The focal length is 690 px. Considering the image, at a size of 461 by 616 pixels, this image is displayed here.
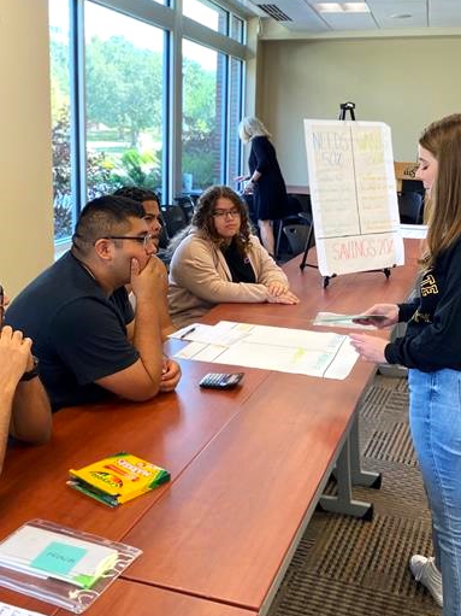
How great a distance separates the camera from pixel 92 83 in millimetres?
5301

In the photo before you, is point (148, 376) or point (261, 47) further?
point (261, 47)

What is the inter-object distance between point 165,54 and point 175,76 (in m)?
0.23

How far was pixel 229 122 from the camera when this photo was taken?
29.7ft

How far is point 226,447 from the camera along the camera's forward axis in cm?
157

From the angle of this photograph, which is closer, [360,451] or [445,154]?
[445,154]

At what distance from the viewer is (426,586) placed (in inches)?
88.1

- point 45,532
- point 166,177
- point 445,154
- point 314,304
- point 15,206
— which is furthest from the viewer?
point 166,177

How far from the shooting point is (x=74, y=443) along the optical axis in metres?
1.58

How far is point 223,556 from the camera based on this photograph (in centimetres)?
119

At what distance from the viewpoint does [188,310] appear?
118 inches

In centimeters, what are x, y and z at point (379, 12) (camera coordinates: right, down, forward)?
(168, -331, 759)

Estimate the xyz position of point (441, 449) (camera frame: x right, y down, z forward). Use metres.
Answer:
(0.50, 0.33, 1.68)

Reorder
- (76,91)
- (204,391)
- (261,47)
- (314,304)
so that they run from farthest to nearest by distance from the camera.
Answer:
(261,47) > (76,91) > (314,304) > (204,391)

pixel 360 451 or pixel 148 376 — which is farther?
pixel 360 451

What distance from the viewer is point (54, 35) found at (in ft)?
15.6

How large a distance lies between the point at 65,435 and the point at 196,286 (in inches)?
53.5

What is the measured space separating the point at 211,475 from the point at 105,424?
35 cm

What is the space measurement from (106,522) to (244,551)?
0.26 meters

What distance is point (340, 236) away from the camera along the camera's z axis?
3.17 m

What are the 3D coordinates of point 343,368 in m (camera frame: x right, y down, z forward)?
(0.34, 0.18, 2.09)

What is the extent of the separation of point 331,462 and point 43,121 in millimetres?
3381

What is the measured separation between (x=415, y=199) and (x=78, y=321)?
5.82 m
